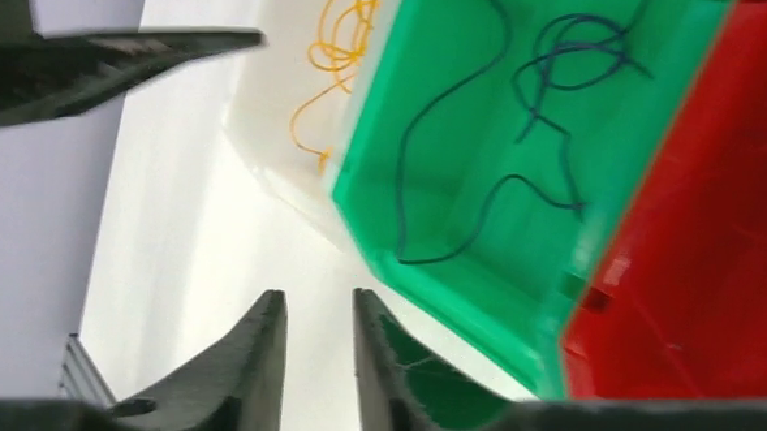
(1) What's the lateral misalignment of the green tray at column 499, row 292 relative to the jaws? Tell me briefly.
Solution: Something like 82 millimetres to the right.
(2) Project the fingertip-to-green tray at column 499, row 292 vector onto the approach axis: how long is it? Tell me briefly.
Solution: That'd be 59 millimetres.
